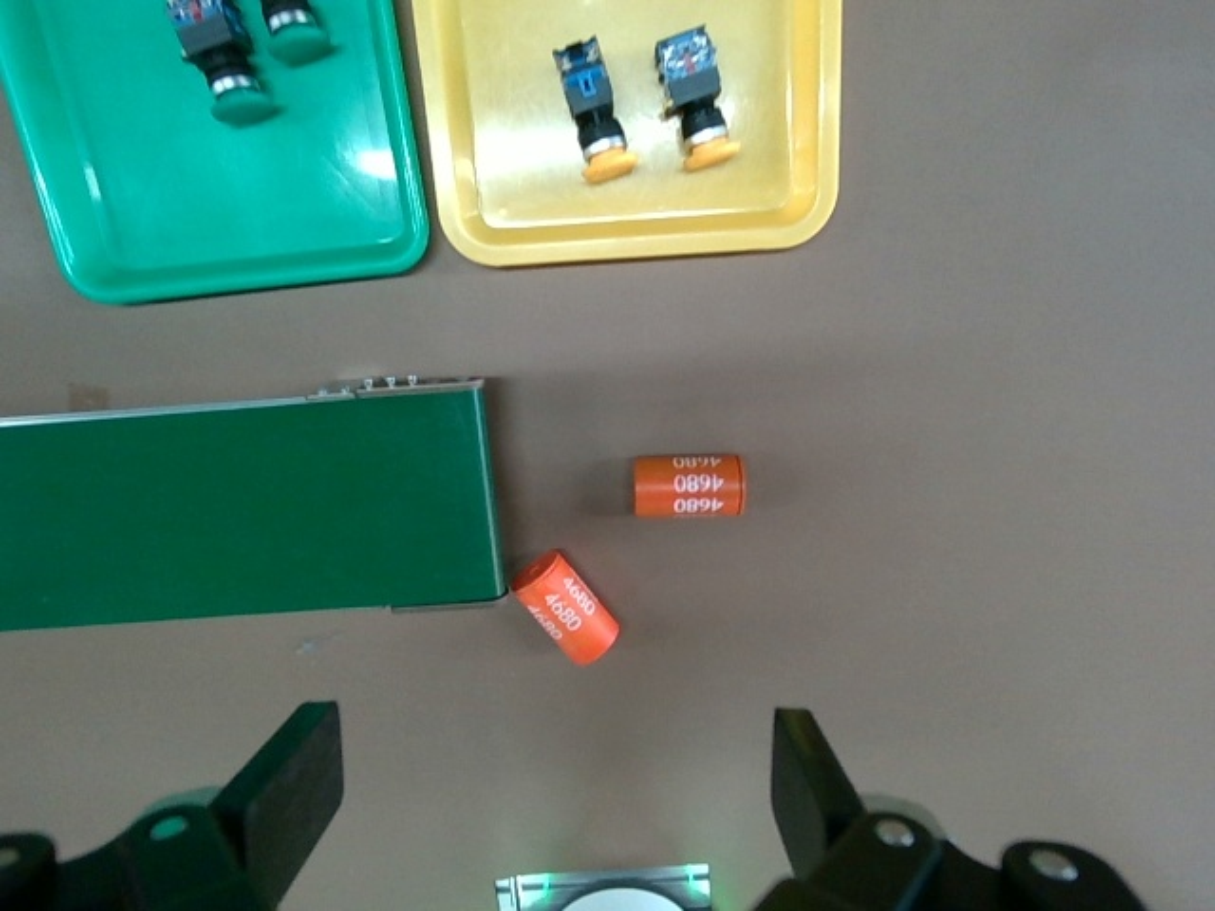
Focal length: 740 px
[request] Hey, can you tell me if the orange cylinder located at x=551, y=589 is wider than 8 cm?
[reply] No.
[request] To land on the yellow tray located at x=517, y=200, should the orange cylinder move up or down on screen?
[reply] Up.
